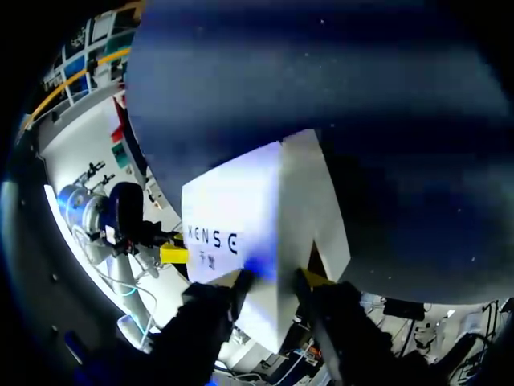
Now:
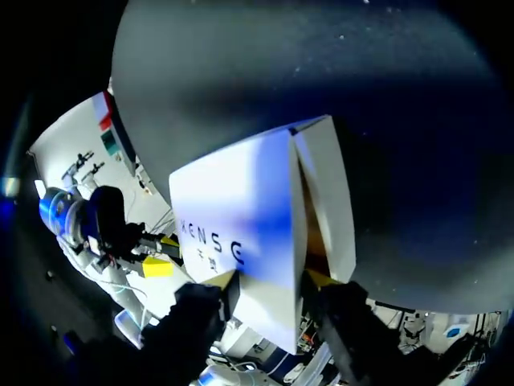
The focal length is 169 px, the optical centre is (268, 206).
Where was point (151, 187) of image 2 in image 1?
[161, 201]
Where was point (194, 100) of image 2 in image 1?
[204, 121]
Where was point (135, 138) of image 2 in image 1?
[148, 153]
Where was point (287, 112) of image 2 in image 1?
[274, 132]
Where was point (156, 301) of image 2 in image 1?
[162, 314]
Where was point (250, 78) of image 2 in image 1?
[247, 106]
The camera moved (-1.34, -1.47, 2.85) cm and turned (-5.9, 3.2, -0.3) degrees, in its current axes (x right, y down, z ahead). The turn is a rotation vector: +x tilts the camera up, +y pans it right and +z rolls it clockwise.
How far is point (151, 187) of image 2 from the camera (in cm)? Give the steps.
Match in image 1: (161, 201)
Lens distortion: too large to triangulate
Depth by eye ≈ 224.6 cm
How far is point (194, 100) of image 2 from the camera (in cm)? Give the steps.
Match in image 1: (204, 121)
Lens distortion: too large to triangulate
Depth by eye ≈ 13.1 cm
